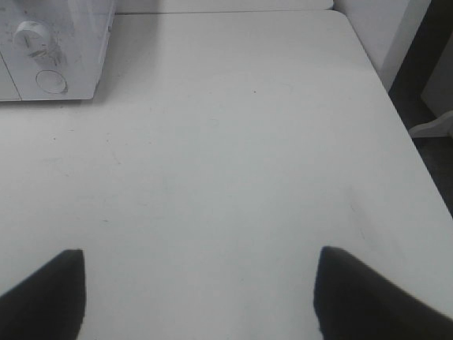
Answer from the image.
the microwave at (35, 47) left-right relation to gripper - Left.
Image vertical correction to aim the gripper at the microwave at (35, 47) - Up.
